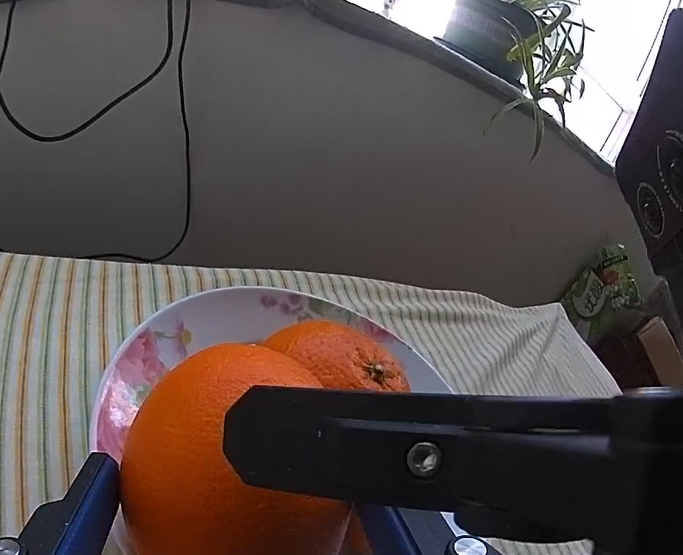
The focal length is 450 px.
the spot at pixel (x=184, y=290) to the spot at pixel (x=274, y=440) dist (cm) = 19.3
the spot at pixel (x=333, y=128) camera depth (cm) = 46.5
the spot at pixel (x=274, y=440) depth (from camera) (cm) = 7.5
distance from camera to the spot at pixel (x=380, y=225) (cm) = 57.7
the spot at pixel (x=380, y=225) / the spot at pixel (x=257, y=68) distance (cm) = 25.7
